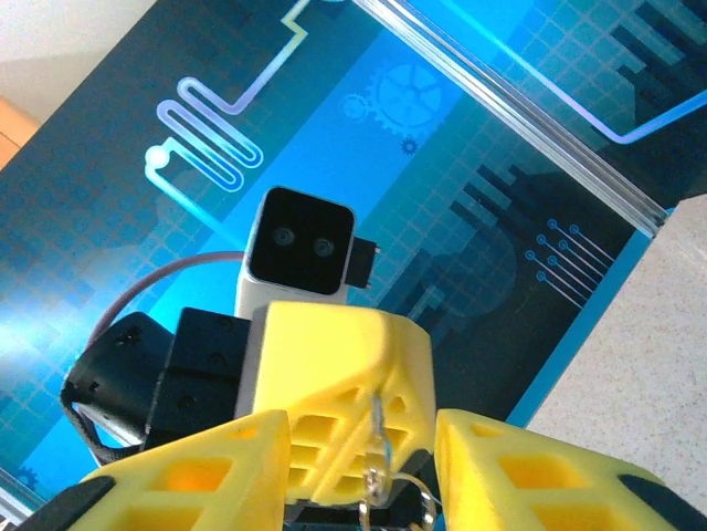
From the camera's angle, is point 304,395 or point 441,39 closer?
point 304,395

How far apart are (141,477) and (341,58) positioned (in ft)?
2.747

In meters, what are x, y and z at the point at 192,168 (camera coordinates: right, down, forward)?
(-0.283, -0.177, 0.752)

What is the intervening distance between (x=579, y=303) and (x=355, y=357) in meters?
0.808

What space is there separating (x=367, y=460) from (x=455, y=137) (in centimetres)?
76.6

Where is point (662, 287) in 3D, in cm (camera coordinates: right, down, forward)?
(44.7, 2.5, 62.2)

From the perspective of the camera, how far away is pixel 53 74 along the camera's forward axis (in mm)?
1716

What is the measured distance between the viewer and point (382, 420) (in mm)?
102

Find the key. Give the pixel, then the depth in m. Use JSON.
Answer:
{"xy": [376, 449], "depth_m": 0.109}

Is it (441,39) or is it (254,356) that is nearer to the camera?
(254,356)

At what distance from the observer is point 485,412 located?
76.0 centimetres

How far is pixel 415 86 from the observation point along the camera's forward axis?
0.798 m

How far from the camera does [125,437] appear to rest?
208 mm

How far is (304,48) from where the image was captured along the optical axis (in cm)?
78.4

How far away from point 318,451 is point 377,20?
0.861 m

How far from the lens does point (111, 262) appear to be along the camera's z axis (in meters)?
0.729

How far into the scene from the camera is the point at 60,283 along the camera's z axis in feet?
2.362
